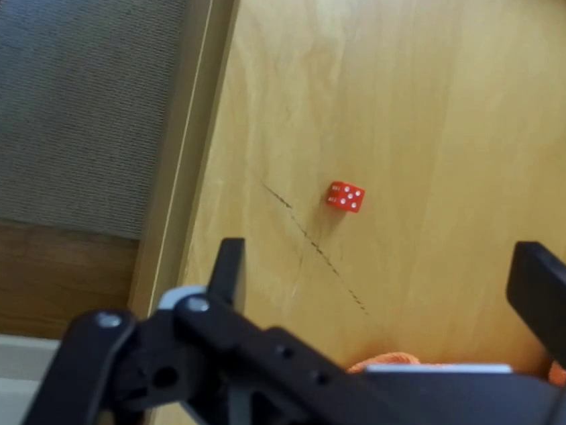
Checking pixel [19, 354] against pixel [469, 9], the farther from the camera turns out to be pixel [19, 354].
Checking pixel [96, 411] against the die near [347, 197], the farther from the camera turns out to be the die near [347, 197].
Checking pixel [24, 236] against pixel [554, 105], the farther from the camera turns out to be pixel [24, 236].
